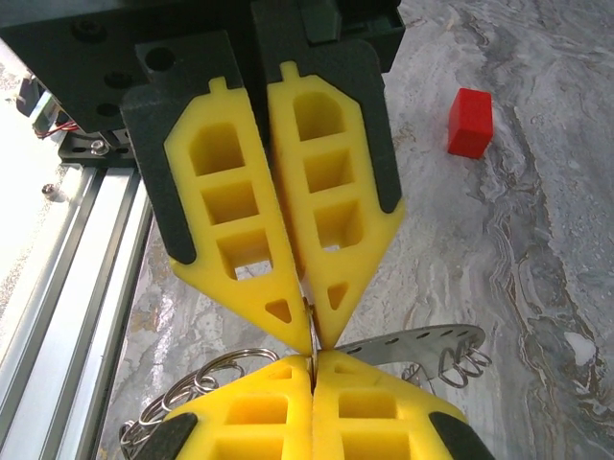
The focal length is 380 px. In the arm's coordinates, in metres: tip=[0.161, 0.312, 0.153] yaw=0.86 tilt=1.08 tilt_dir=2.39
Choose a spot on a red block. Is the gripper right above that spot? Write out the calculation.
Red block: pixel (470, 126)
Where the gripper would land: (312, 372)
Offset right in the picture ≈ 0.145 m
Offset up in the picture ≈ 0.229 m
Picture right, in the arm's axes = (cos(yaw), sin(yaw)) = (cos(0.86), sin(0.86)) = (0.652, 0.758)
Picture up, in the arm's axes = (-sin(yaw), cos(yaw)) = (-0.758, 0.652)
Move = offset right × picture right + offset up × picture up = 0.145 × (0.652, 0.758) + 0.229 × (-0.758, 0.652) = (-0.079, 0.259) m
New position = tip + move = (0.161, 0.312) + (-0.079, 0.259) = (0.082, 0.571) m
Length of the move = √((-0.079)² + 0.259²) = 0.271 m
Lined up (within 0.02 m)? 0.271 ≥ 0.02, so no
